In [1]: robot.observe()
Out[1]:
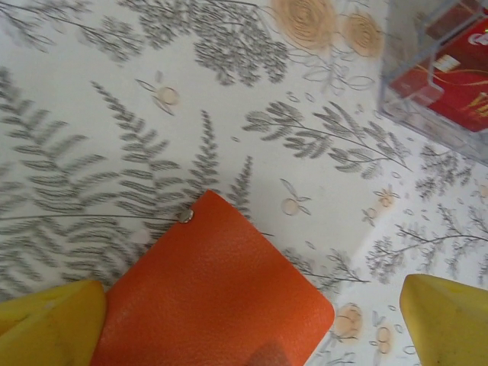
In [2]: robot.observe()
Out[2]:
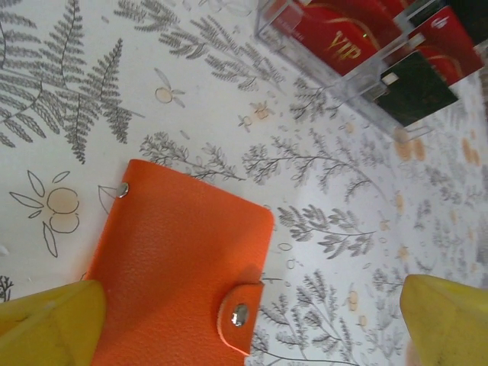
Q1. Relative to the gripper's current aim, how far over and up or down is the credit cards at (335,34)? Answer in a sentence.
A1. Correction is 6 cm right and 8 cm up.

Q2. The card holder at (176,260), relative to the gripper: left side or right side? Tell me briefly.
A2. From what I can see, left.

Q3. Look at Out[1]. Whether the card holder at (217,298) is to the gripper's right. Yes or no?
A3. No

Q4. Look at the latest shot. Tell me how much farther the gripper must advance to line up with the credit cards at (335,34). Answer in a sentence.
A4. It's 16 cm.

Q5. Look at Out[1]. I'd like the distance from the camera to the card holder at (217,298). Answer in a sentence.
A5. I'd say 10 cm.

